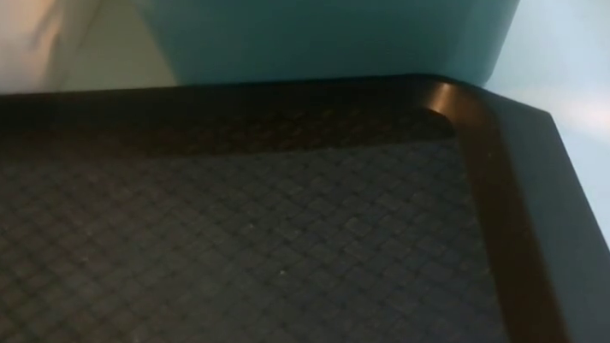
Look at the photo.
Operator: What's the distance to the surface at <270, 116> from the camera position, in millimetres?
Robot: Close to 406 mm.
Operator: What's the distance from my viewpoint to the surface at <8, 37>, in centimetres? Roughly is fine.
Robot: Close to 40 cm.
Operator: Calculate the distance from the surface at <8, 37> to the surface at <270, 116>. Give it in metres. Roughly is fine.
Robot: They're about 0.13 m apart.
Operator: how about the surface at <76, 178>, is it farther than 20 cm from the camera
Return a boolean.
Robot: true
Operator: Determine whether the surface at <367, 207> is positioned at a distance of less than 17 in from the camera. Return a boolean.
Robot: true
